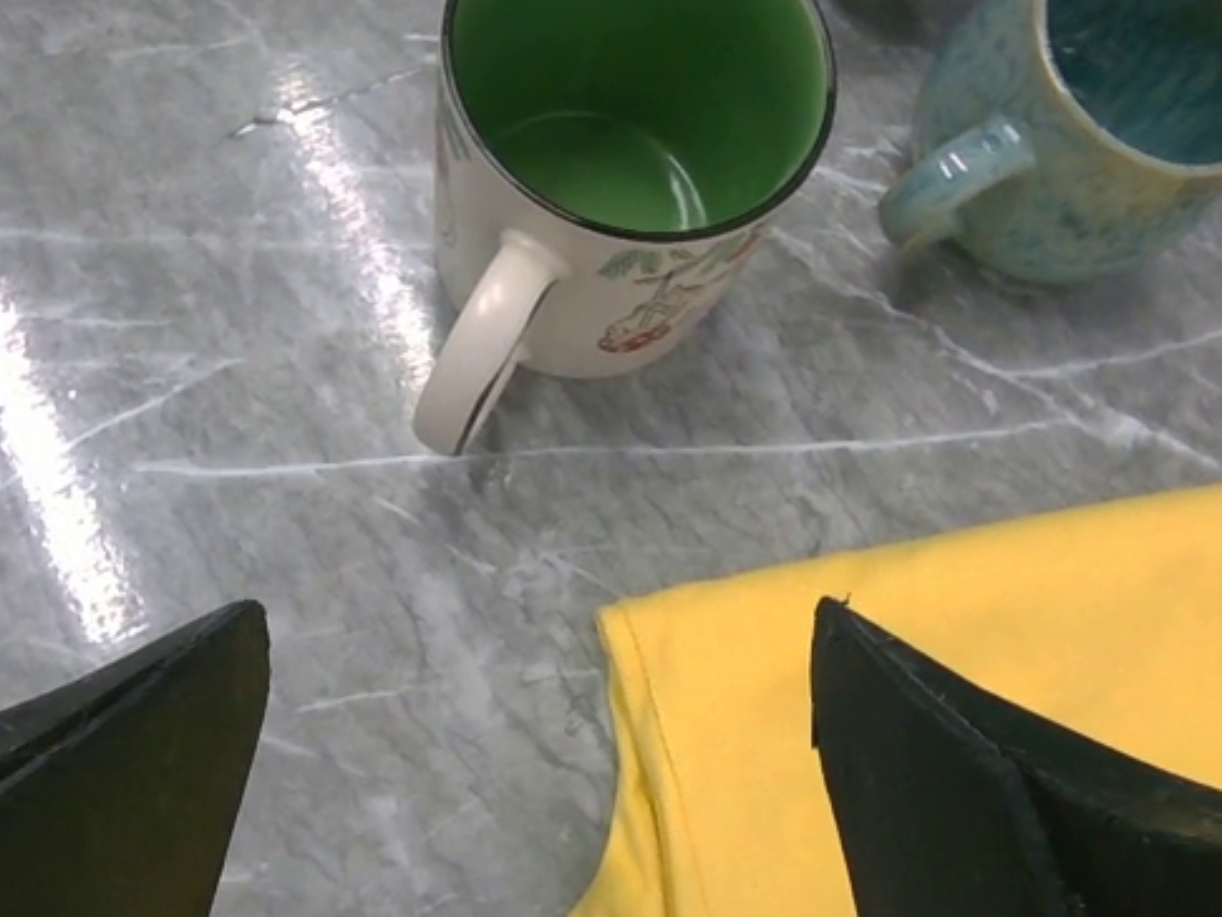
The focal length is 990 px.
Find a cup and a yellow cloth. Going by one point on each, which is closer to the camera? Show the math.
Cup: pixel (1117, 89), depth ≈ 36.7 cm
Yellow cloth: pixel (1180, 626), depth ≈ 32.1 cm
Compare the depths: 32.1 < 36.7
Closer to the camera: yellow cloth
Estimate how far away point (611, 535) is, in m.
0.334
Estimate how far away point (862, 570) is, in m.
0.316
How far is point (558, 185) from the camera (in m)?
0.344
